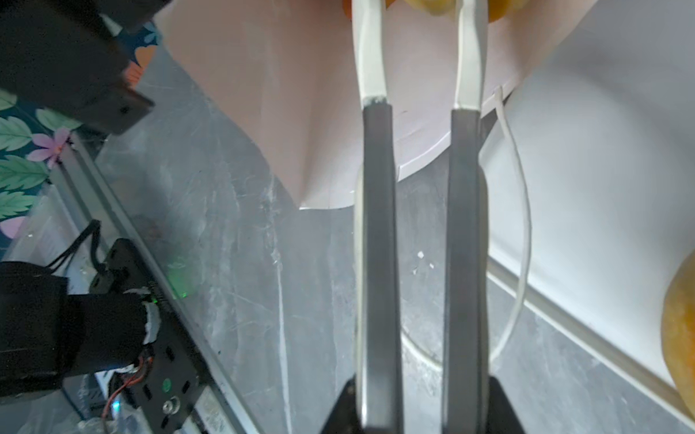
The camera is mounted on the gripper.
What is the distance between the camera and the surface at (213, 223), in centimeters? ~41.0 centimeters
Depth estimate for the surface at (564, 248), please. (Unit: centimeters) ~21.4 centimeters
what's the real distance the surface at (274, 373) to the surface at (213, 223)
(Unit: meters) ~0.152 meters
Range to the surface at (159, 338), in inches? ~16.1 inches
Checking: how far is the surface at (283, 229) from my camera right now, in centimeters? ~35.3 centimeters
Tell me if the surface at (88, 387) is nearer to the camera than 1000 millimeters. yes
